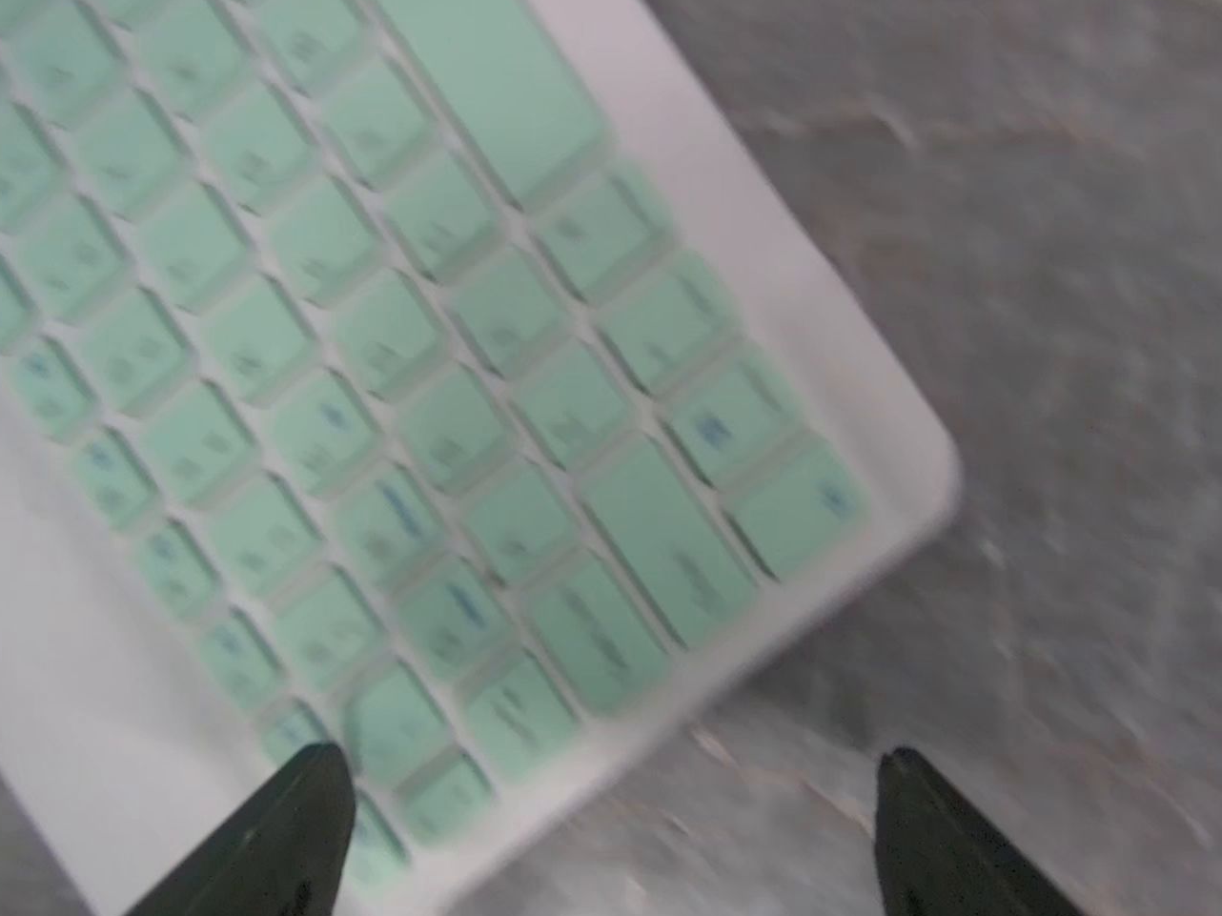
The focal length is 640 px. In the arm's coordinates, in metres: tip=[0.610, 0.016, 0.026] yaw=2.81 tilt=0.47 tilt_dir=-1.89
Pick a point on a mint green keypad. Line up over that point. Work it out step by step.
Mint green keypad: pixel (517, 717)
Going straight down, the gripper lands at: (605, 759)
Offset right in the image: about -0.015 m
Offset up in the image: about 0.006 m
Image right, in the arm's axes = (cos(yaw), sin(yaw)) = (cos(2.81), sin(2.81)) = (-0.946, 0.326)
Image up, in the arm's axes = (-sin(yaw), cos(yaw)) = (-0.326, -0.946)
Move = offset right * image right + offset up * image up = -0.015 * (-0.946, 0.326) + 0.006 * (-0.326, -0.946) = (0.012, -0.011) m
New position = tip + move = (0.610, 0.016) + (0.012, -0.011) = (0.622, 0.005) m
Distance to move = sqrt(0.012^2 + (-0.011)^2) = 0.016 m
Lined up before the move (within 0.02 m)? 0.016 < 0.02, so yes
